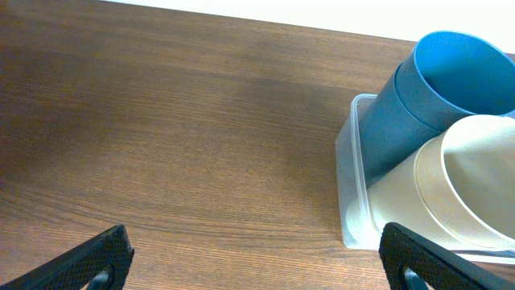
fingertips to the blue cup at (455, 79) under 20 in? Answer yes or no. yes
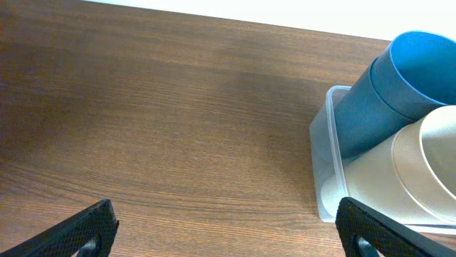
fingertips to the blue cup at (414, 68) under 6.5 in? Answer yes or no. no
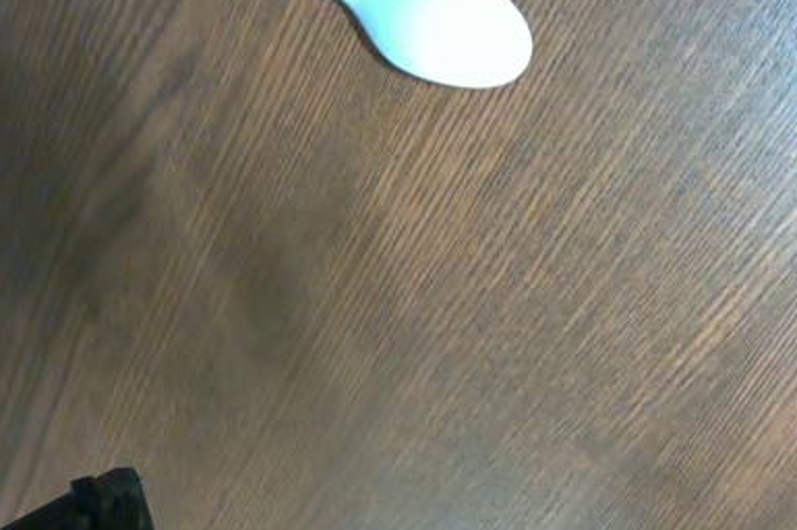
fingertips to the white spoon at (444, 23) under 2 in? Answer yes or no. no
